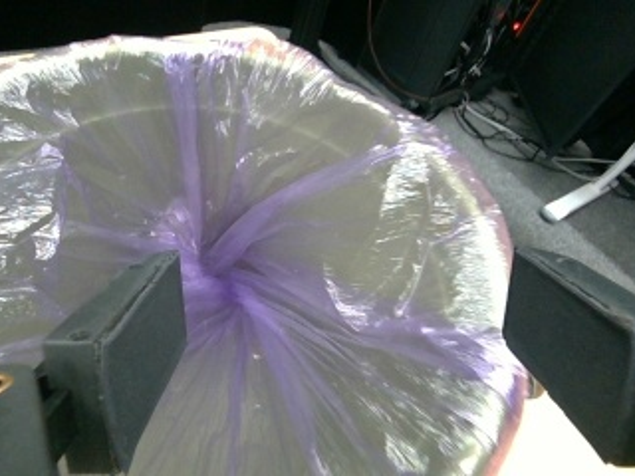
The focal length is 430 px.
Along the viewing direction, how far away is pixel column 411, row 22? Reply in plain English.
Pixel column 411, row 22 has a depth from the camera of 149.3 centimetres.
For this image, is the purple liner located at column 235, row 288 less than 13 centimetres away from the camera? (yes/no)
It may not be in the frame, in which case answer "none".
no
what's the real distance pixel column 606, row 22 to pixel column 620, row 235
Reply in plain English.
A string stretched from pixel column 606, row 22 to pixel column 620, row 235 would measure 73.8 centimetres.
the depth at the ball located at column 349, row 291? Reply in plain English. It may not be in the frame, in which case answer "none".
none
